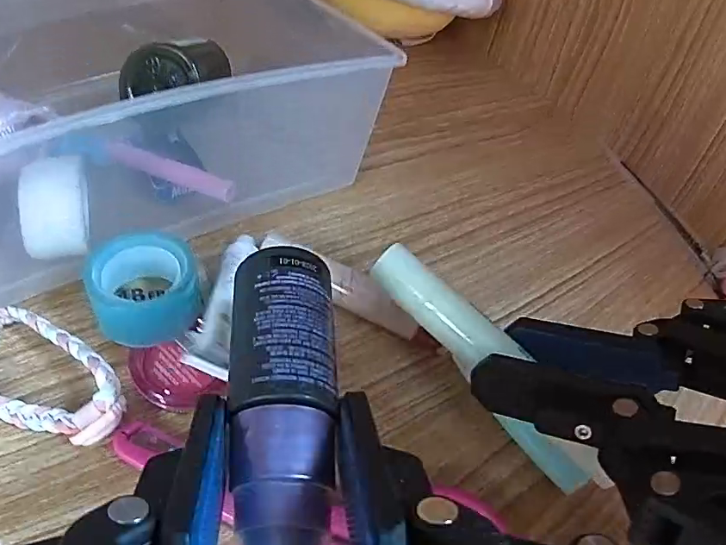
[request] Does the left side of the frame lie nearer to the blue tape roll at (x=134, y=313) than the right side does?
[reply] yes
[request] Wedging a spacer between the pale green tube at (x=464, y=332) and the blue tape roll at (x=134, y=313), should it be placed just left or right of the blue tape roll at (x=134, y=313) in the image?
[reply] right
